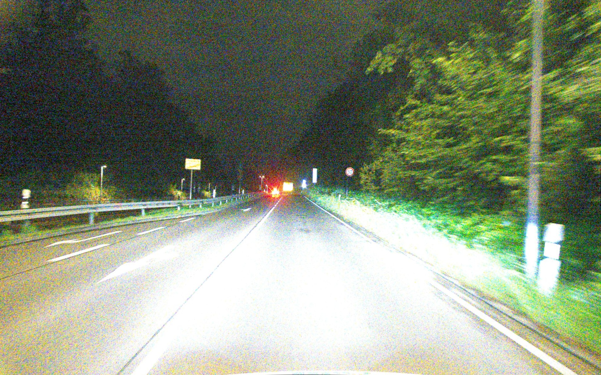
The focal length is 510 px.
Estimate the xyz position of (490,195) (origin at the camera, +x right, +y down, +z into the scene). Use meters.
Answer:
(4.35, 0.24, 11.86)

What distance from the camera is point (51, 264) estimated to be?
10.2 m

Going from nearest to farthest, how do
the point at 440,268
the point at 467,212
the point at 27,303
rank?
the point at 27,303 → the point at 440,268 → the point at 467,212

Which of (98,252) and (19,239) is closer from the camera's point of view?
(98,252)

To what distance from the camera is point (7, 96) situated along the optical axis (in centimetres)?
4855

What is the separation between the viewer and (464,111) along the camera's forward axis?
1316 cm

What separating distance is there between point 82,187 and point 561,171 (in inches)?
1856

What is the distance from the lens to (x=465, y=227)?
11663mm

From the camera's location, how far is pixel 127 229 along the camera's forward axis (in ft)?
62.5

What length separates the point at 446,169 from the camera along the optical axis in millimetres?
12773

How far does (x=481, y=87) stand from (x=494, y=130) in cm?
203

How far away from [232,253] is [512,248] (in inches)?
239

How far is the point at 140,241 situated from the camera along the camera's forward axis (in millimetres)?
14554

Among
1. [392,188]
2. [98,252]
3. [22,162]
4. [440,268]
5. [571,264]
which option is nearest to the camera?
[571,264]

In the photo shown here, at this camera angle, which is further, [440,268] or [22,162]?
[22,162]

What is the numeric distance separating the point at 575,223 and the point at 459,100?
701 centimetres

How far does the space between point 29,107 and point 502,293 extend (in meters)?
60.0

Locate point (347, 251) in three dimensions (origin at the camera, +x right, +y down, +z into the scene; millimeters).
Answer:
(1019, 1550, 12348)

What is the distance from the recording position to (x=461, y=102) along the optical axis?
13.0 metres

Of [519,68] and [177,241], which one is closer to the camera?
[519,68]

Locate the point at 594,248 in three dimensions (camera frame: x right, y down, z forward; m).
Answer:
(4.41, 0.94, 7.70)

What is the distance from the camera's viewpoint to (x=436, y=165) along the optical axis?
1522 centimetres

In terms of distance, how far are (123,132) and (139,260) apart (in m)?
59.3
